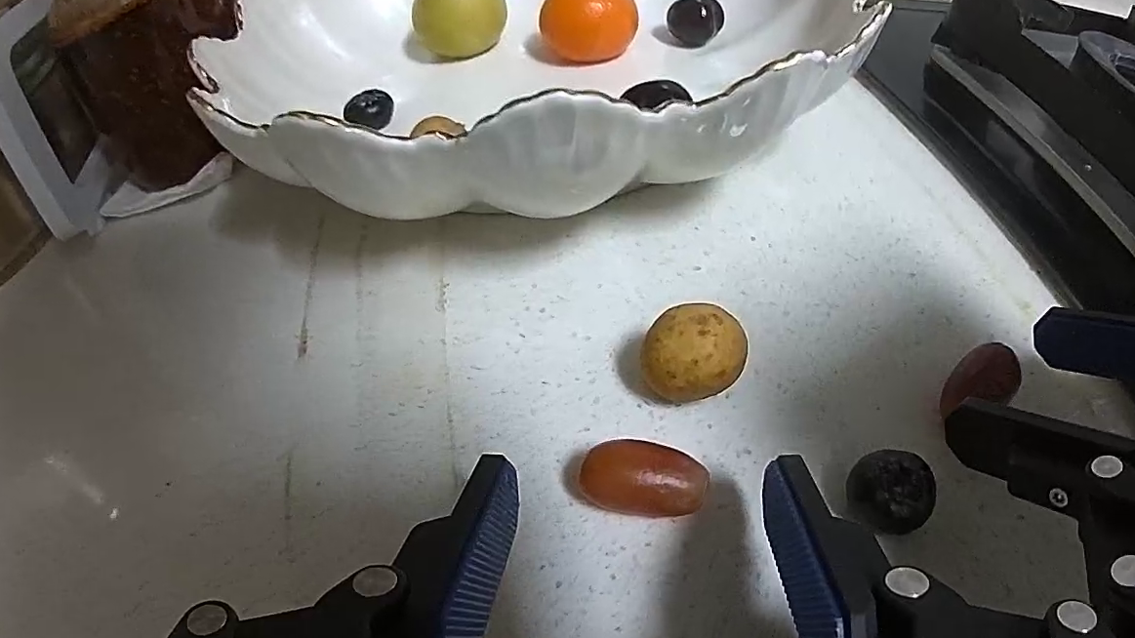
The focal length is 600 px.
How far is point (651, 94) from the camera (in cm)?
20.1
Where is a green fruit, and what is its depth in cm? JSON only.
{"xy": [459, 6], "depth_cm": 24.8}
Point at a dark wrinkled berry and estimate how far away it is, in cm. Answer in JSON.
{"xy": [892, 490], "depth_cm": 12.6}
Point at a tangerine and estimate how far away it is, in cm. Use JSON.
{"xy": [588, 19], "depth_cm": 24.3}
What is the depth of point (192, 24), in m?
0.187
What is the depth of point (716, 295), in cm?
18.2
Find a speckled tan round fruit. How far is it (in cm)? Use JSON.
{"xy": [697, 344], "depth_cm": 14.2}
